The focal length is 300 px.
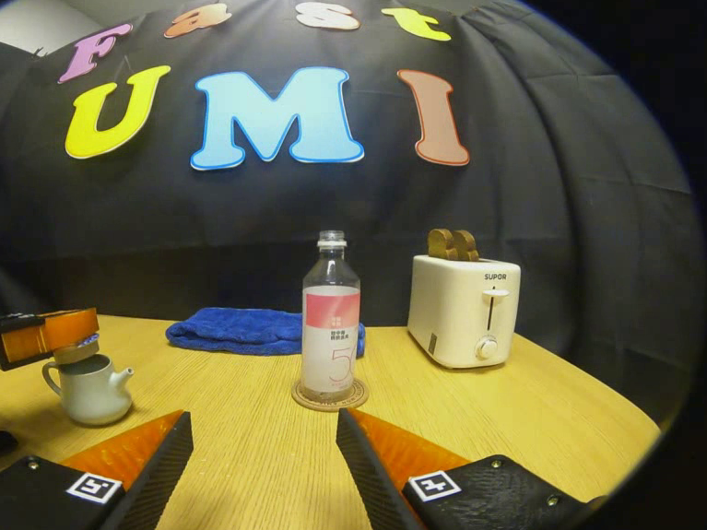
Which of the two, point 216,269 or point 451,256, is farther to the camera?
point 216,269

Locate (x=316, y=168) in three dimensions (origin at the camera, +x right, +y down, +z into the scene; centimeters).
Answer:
(-6.3, -22.1, 56.2)

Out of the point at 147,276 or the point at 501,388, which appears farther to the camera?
the point at 147,276

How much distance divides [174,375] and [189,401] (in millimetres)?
76

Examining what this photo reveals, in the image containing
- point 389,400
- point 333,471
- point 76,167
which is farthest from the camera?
point 76,167

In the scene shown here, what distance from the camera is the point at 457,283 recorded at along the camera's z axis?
0.372 metres

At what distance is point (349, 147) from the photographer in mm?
576

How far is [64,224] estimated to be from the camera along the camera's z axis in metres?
0.442

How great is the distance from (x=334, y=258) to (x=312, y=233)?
0.292 meters

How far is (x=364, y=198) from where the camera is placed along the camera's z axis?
0.585 m

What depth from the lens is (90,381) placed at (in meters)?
0.159

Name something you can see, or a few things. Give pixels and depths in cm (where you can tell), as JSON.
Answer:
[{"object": "water bottle", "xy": [330, 319]}, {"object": "coaster", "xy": [330, 399], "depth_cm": 28.5}, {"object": "teapot", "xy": [91, 391], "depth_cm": 15.7}]

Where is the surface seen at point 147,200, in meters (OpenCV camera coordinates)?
(-0.419, -0.169, 0.494)

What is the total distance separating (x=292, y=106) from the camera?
55.2 cm

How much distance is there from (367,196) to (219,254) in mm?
326

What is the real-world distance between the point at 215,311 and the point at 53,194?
567 mm

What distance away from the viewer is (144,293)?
0.519m

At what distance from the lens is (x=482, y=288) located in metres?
0.361
